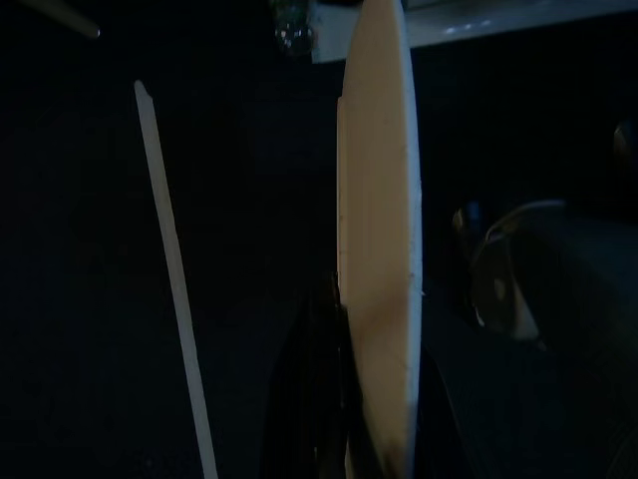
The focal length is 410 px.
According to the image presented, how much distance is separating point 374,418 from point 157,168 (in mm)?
771

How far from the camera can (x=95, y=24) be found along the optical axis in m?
0.72

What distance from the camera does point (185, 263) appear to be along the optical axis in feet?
2.52

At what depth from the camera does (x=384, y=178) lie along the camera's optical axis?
0.07 metres

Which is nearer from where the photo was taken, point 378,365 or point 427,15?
point 378,365

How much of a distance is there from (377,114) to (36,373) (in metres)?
1.10

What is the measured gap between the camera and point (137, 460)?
34.43 inches

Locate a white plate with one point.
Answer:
(379,230)

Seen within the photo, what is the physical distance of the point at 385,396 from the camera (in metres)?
0.07

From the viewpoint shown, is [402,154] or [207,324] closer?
[402,154]

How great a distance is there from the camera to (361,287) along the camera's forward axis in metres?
0.08

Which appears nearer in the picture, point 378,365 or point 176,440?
point 378,365

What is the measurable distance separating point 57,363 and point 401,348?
104.7 centimetres

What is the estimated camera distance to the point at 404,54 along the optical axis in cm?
6.6

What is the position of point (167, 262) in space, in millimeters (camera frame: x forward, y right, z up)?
(777, -302, -49)

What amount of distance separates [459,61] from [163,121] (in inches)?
20.30

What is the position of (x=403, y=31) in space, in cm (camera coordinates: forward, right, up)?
(6.8, 1.3, 3.5)

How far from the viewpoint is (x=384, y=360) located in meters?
0.07
